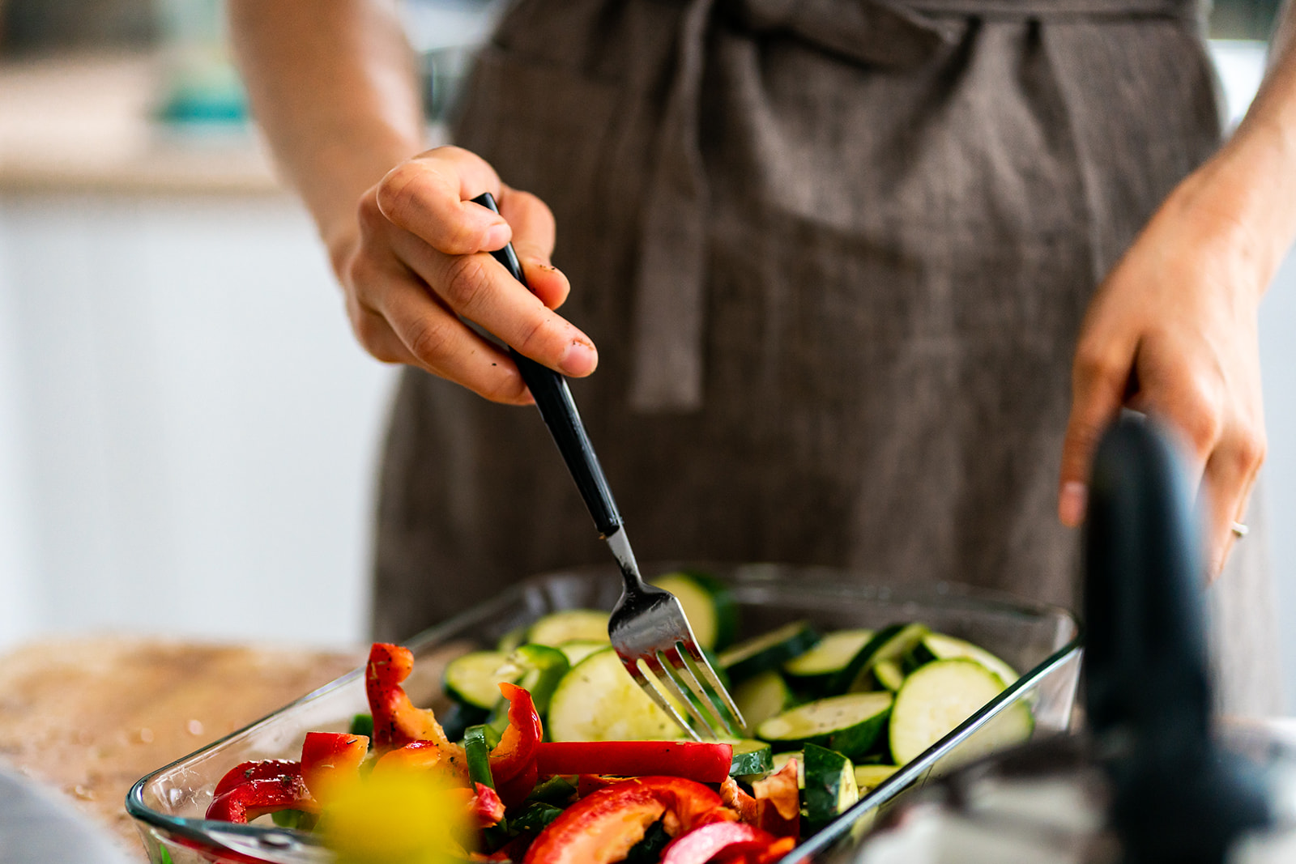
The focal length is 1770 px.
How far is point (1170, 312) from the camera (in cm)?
58.9
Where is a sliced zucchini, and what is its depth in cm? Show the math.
Pixel: (606, 705)
Edges: (554, 692), (682, 729)
Size in the image = sqrt((682 - 554)**2 + (729 - 692)**2) = 133 px
True size ~ 4.6 cm
Depth = focal length * true size / size in the image = 1770 * 4.6 / 133 = 61.2 cm
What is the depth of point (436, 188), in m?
0.55
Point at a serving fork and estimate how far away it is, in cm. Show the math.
Pixel: (641, 604)
Edges: (473, 200), (710, 736)
Size in the image = sqrt((710 - 473)**2 + (736 - 200)**2) = 586 px
True size ~ 19.7 cm
Depth = focal length * true size / size in the image = 1770 * 19.7 / 586 = 59.5 cm
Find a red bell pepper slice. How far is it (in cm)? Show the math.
Pixel: (637, 759)
Edges: (535, 757), (732, 762)
Size in the image = sqrt((732 - 535)**2 + (762 - 757)**2) = 197 px
True size ~ 6.1 cm
Depth = focal length * true size / size in the image = 1770 * 6.1 / 197 = 54.8 cm
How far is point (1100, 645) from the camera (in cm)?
38.8
